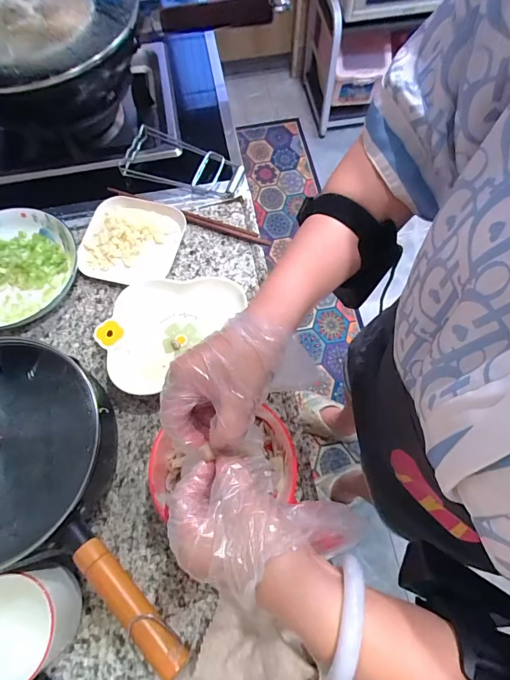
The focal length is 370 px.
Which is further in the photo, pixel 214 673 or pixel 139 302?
pixel 139 302

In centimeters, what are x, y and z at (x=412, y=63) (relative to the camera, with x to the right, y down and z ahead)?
(10.8, -19.1, 25.7)

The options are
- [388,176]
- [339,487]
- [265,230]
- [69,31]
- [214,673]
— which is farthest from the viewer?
[265,230]

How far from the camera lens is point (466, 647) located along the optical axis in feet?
0.684

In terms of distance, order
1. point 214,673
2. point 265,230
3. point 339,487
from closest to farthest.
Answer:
point 214,673 < point 339,487 < point 265,230

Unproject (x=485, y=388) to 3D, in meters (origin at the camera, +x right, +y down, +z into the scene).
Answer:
(0.103, 0.022, 0.166)

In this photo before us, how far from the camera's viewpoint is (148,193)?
571mm

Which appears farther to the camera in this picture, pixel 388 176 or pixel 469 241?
pixel 388 176

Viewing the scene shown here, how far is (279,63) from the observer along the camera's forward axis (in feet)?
6.074

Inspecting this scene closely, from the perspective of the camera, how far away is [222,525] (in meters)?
0.240

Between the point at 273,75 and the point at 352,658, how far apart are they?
224.5 centimetres

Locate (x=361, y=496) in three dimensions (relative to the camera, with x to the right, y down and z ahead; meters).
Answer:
(0.299, 0.438, 1.044)

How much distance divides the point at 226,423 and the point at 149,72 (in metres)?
0.760

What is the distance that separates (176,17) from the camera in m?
0.518

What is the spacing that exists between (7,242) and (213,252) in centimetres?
30.0

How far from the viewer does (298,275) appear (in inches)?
11.30

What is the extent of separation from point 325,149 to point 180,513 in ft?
6.212

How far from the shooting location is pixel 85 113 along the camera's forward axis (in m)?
0.559

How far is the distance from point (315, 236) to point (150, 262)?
30.7 centimetres

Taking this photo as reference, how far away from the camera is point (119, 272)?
519 millimetres

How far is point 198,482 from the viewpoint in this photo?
27.6 centimetres

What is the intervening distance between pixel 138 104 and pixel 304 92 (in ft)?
4.638

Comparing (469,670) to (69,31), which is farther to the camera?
(69,31)
